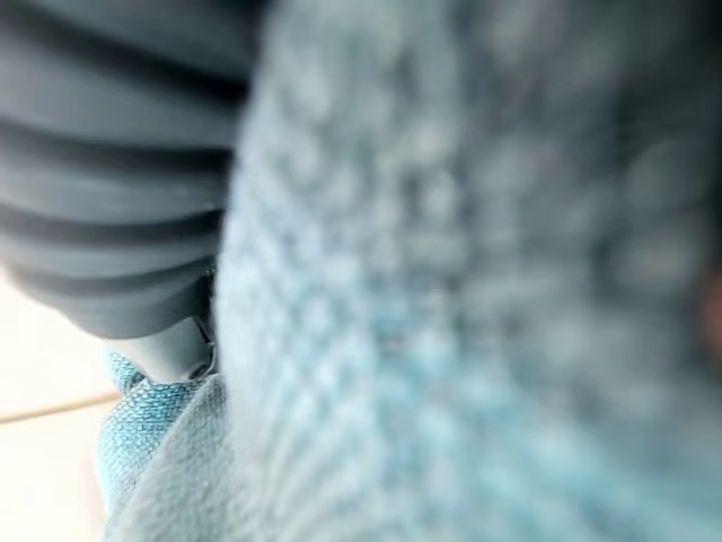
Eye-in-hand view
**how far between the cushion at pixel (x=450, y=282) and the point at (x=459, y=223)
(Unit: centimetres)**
0.7

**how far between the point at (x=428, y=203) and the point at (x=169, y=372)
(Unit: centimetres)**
8.2

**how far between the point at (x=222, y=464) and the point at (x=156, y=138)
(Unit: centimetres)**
5.4

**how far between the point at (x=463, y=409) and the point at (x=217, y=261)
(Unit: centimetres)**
5.3

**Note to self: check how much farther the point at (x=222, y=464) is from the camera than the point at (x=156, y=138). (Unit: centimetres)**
2.2

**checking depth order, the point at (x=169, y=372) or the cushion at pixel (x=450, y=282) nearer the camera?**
cushion at pixel (x=450, y=282)

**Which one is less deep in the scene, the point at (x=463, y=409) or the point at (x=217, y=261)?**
point at (x=463, y=409)

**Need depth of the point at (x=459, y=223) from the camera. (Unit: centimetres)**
3.9

